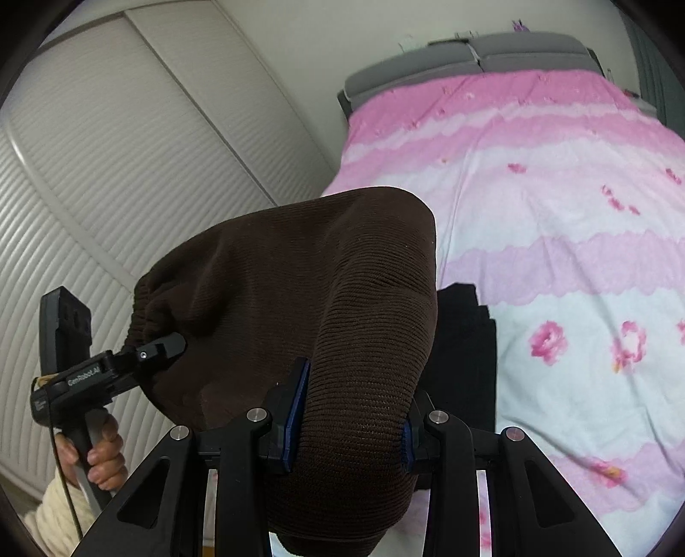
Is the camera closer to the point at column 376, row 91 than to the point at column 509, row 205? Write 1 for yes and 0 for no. 0
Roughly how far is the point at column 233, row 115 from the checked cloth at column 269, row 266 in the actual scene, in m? not in frame
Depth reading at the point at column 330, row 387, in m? 0.087m
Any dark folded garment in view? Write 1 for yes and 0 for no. 1
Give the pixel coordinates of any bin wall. bin wall not found
